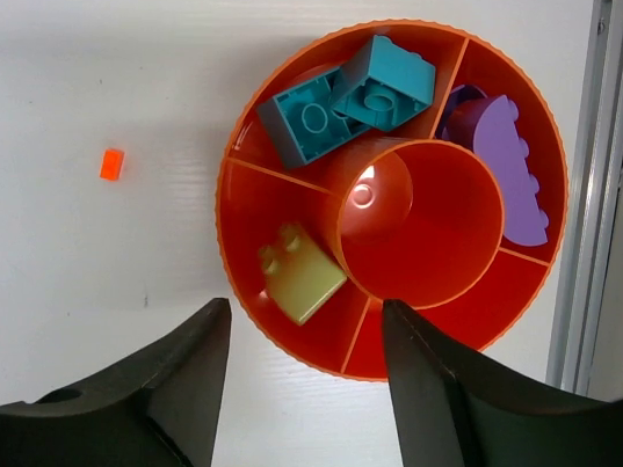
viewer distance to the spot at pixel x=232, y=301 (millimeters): 281
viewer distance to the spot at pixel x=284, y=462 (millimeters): 311
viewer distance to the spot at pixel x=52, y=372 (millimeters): 276
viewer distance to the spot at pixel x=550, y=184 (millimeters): 196
